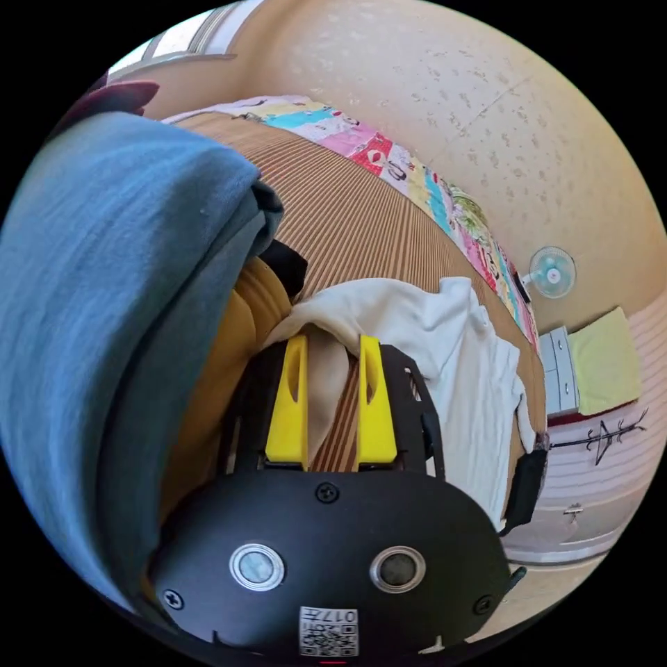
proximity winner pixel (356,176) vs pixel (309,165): Pixel (309,165).
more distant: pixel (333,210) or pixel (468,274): Pixel (468,274).
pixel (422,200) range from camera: 67 centimeters.
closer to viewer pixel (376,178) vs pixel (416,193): Pixel (376,178).
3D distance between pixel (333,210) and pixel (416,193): 61 centimeters.
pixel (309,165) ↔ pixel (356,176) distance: 16 centimeters.
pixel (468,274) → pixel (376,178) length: 49 centimeters.
